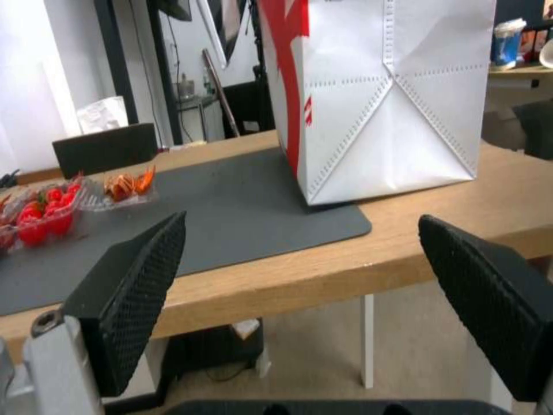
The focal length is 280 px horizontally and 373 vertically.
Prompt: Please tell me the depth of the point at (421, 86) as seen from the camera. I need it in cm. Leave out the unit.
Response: 29

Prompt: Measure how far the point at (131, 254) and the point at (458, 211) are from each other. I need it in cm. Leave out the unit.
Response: 28

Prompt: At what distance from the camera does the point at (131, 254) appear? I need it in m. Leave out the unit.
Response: 0.09

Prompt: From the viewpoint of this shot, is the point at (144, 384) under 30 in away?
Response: no

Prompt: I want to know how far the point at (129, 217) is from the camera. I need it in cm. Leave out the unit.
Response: 41

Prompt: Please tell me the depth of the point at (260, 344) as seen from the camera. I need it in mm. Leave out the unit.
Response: 1201

